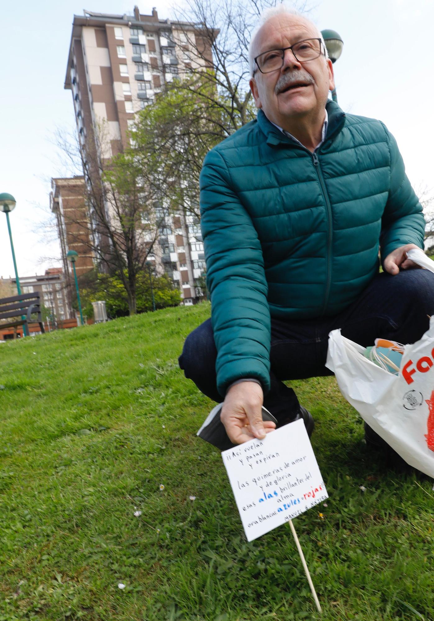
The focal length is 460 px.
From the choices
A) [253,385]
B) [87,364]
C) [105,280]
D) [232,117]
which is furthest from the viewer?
[105,280]

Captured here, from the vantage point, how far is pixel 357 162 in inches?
78.7

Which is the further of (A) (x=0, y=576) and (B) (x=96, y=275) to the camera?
(B) (x=96, y=275)

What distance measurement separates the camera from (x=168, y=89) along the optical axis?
610 inches

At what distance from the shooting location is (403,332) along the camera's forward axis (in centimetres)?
192

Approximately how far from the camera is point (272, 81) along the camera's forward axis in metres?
1.95

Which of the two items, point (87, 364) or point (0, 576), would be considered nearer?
point (0, 576)

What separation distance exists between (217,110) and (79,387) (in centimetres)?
1453

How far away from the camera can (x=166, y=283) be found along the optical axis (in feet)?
97.2

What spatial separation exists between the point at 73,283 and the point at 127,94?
33.0m

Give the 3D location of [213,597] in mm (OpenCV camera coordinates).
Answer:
(-10, 918, 1473)

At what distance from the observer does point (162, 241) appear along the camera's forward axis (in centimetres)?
5350

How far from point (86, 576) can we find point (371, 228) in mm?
1814

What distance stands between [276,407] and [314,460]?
60cm

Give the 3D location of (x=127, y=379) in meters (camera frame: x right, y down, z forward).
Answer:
(-0.82, 0.64, 4.25)

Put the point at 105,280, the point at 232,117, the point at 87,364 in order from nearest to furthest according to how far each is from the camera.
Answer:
the point at 87,364, the point at 232,117, the point at 105,280

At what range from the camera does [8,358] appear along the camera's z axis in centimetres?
713

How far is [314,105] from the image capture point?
193 centimetres

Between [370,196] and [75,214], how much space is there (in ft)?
87.2

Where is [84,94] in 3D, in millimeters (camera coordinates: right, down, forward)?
(-15149, -24676, 52594)

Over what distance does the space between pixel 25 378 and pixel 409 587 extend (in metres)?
4.50

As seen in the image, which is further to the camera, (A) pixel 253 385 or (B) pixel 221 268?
(B) pixel 221 268

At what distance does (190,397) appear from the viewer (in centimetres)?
347
